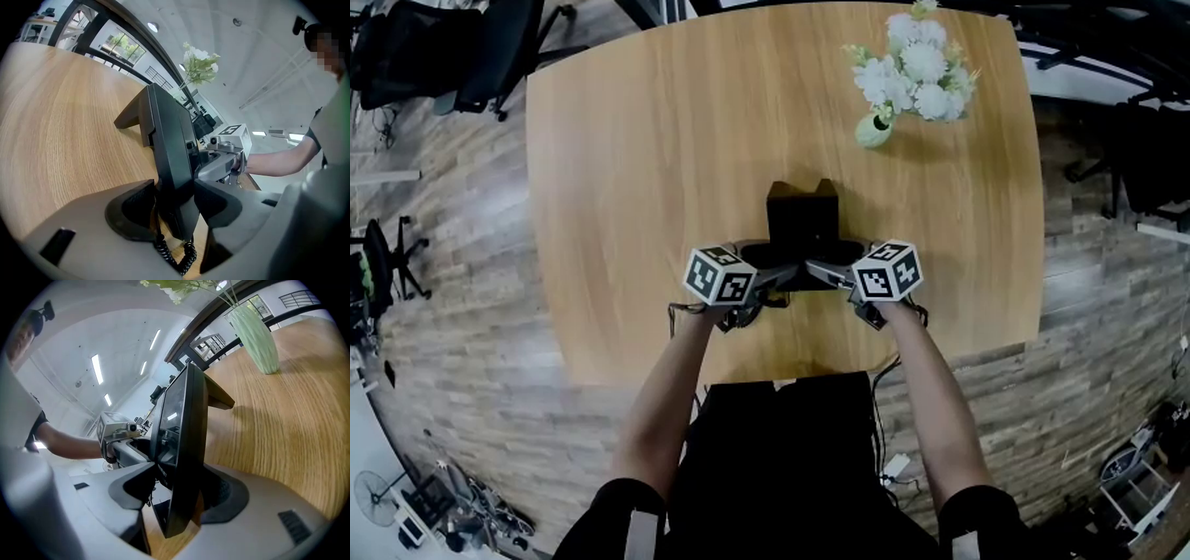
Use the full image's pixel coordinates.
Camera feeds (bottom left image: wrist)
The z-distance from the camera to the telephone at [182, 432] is 86 mm.
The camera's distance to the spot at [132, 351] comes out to 3105 mm.
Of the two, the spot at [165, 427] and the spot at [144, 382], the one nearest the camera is the spot at [165, 427].
